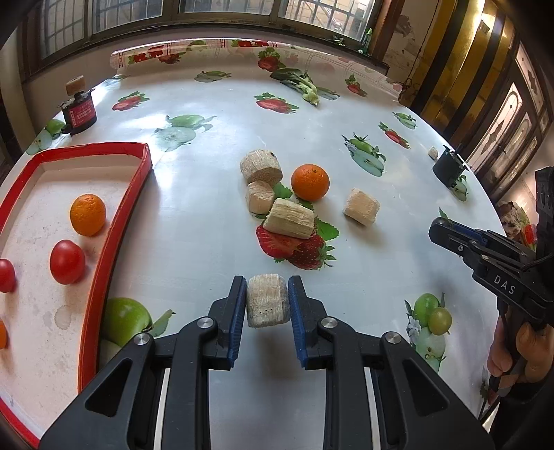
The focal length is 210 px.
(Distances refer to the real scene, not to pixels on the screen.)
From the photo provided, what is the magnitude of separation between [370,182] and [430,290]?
5.93 inches

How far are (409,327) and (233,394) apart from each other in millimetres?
156

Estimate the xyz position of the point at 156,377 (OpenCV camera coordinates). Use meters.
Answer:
(-0.043, 0.058, 0.059)

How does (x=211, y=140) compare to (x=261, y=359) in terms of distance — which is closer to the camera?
(x=261, y=359)

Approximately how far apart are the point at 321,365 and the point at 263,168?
0.151 metres

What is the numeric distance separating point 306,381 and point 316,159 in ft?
0.760

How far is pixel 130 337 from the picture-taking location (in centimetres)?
10.8

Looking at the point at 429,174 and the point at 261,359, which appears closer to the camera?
the point at 261,359

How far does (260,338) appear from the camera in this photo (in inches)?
5.03

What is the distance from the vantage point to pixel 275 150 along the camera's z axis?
24.1 centimetres

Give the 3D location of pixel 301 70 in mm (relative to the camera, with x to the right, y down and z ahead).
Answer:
(98, -434, 467)

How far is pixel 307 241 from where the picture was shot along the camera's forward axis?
177mm

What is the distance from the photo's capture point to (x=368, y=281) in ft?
0.543

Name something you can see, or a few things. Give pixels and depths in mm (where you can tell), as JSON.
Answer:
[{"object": "beige sugarcane chunk", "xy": [266, 300], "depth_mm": 106}, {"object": "red-rimmed tray", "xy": [114, 221], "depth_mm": 122}, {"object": "small red-labelled jar", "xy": [79, 113]}, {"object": "round table", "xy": [215, 221], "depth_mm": 173}, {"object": "orange", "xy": [309, 182], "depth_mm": 184}]

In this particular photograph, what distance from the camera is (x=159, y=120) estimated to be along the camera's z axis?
248 mm

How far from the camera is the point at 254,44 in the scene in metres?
0.363

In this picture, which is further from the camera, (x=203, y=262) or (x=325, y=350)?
(x=203, y=262)

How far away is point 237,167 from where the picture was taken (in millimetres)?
213
